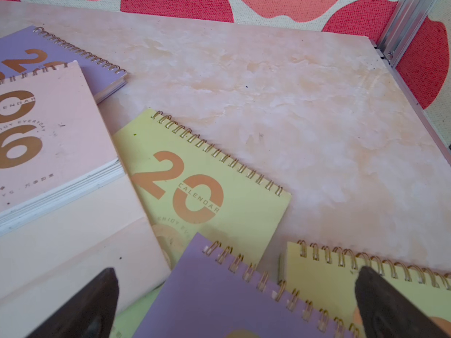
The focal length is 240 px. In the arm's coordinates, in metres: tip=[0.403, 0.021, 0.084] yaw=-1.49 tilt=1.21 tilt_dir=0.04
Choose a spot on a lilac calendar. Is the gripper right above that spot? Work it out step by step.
Lilac calendar: pixel (219, 319)
Going straight down, the gripper lands at: (226, 310)
Offset right in the picture ~ -0.003 m
Offset up in the picture ~ -0.004 m
Picture right, in the arm's axes = (cos(yaw), sin(yaw)) = (cos(-1.49), sin(-1.49)) = (0.081, -0.997)
Picture up, in the arm's axes = (-sin(yaw), cos(yaw)) = (0.997, 0.081)
Move = offset right * picture right + offset up * picture up = -0.003 * (0.081, -0.997) + (-0.004) * (0.997, 0.081) = (-0.004, 0.003) m
Goal = tip + move = (0.403, 0.021) + (-0.004, 0.003) = (0.399, 0.024) m
Distance to move = sqrt((-0.004)**2 + 0.003**2) = 0.005 m
Lined up (within 0.02 m)? 0.005 < 0.02, so yes
